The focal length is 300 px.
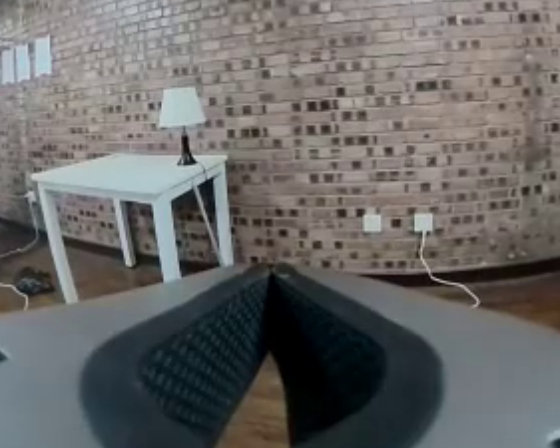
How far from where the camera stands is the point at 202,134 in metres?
1.470

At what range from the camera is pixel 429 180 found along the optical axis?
4.315 ft

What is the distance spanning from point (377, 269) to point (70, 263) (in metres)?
1.872

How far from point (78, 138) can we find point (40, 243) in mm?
985

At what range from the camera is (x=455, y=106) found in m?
1.156

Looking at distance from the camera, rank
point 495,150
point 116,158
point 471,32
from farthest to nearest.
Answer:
point 116,158, point 495,150, point 471,32

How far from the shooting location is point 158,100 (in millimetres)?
1447

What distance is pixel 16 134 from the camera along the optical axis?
6.080 ft

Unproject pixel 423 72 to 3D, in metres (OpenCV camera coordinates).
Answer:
(0.646, -0.617, 1.124)

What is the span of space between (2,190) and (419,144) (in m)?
3.208

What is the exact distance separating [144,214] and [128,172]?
1.865 feet

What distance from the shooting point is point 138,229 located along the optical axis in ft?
5.966

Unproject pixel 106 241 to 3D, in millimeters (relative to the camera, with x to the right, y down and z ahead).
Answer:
(-1145, 180, 1928)

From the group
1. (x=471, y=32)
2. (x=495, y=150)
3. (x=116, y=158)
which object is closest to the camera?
(x=471, y=32)

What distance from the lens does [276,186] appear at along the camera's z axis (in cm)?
149.0

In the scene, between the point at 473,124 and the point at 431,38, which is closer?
the point at 431,38

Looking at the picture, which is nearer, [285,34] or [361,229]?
[285,34]

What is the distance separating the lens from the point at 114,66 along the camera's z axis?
1.422 m

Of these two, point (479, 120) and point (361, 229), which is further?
point (361, 229)

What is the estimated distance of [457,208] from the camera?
1.340m

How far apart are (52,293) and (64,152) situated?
921 mm

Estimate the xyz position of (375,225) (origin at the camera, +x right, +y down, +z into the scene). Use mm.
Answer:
(455, 23, 1457)

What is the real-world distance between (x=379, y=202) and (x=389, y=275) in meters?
0.398
